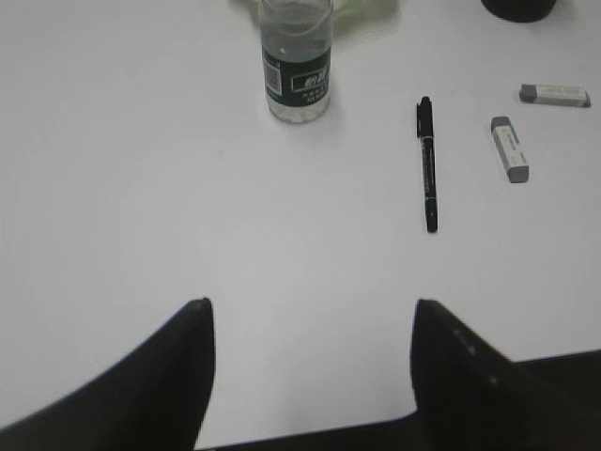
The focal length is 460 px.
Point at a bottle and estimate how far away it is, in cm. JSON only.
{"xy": [295, 25], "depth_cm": 34.7}
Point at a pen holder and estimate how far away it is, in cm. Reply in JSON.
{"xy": [520, 14], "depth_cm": 49.3}
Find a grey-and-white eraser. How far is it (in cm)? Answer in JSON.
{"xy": [516, 166], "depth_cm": 39.5}
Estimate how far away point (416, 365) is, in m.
0.114
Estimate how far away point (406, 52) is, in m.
0.481
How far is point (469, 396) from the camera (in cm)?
8.3
